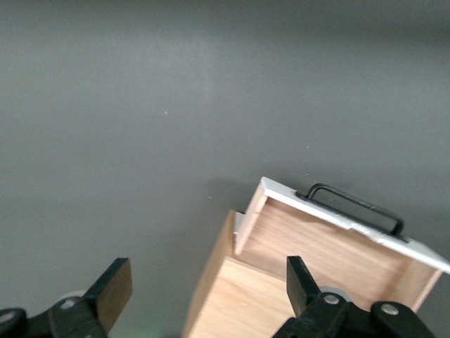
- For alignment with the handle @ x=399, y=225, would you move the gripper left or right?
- Right.
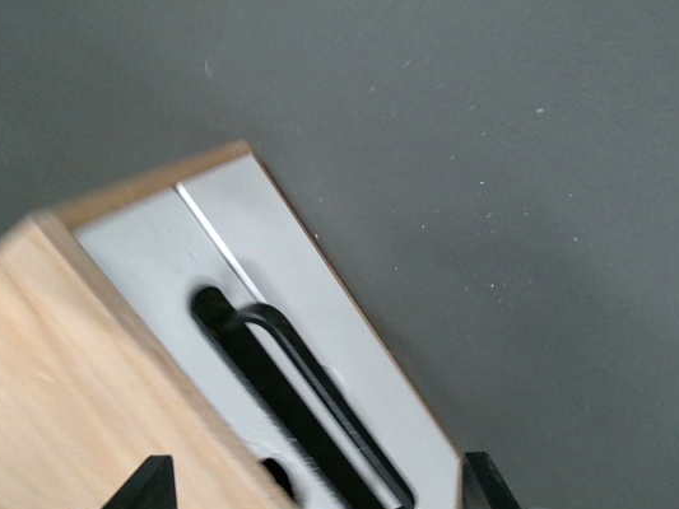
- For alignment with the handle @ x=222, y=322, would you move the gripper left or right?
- Left.
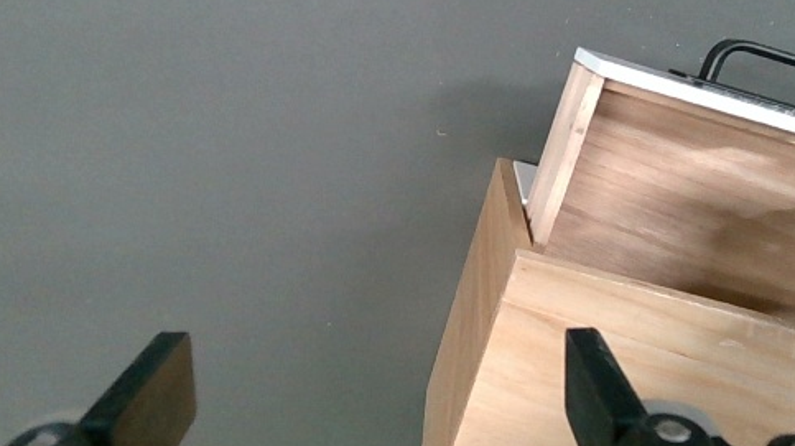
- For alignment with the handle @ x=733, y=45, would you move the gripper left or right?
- Right.
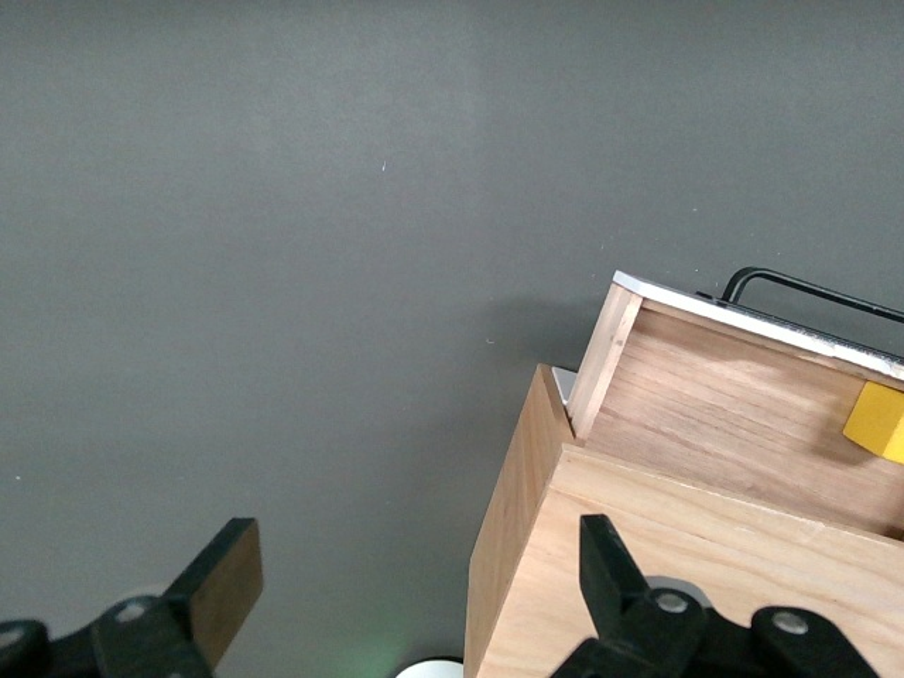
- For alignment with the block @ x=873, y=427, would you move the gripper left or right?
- Right.
